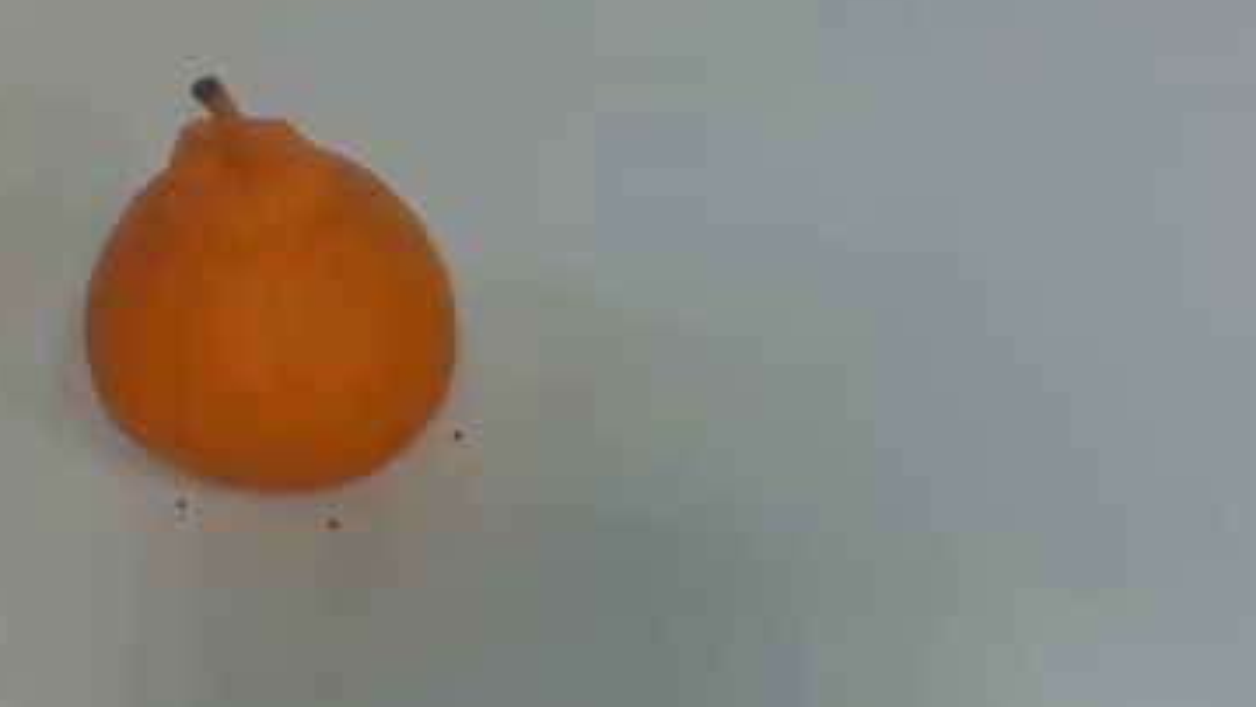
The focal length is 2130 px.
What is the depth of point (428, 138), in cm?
56.7
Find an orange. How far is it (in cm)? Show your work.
Position in the image: (271, 316)
Opposite edges: (190, 473), (363, 165)
Size in the image = √((363 - 190)² + (473 - 165)²) = 353 px
True size ≈ 7.6 cm
Depth = focal length · true size / size in the image = 2130 · 7.6 / 353 = 45.9 cm
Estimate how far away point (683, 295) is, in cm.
52.9
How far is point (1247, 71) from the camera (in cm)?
58.9
